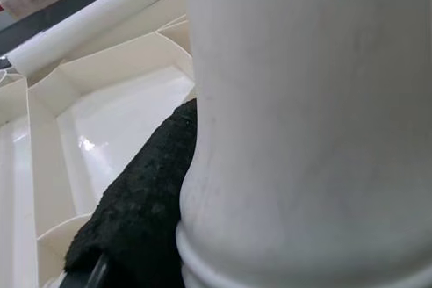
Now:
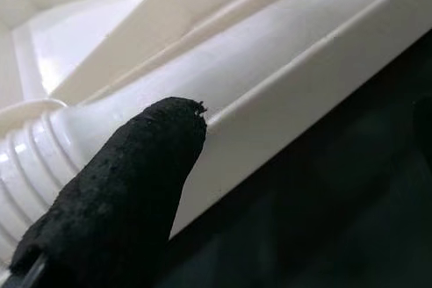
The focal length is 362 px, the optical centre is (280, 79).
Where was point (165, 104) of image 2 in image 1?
on the gripper
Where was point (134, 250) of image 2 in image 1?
on the gripper
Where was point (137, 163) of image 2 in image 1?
on the gripper
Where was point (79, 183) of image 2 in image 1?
on the gripper
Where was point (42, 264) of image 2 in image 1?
on the gripper
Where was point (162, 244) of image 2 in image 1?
on the gripper
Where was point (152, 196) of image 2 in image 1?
on the gripper
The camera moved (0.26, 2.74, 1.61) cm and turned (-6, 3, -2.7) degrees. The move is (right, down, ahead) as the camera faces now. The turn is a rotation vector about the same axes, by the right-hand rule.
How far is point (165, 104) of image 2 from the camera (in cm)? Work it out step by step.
In image 1: it moves with the camera, so can't triangulate
Estimated depth ≈ 9.2 cm
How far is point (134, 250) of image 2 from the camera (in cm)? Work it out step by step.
In image 1: it moves with the camera, so can't triangulate
Estimated depth ≈ 6.3 cm
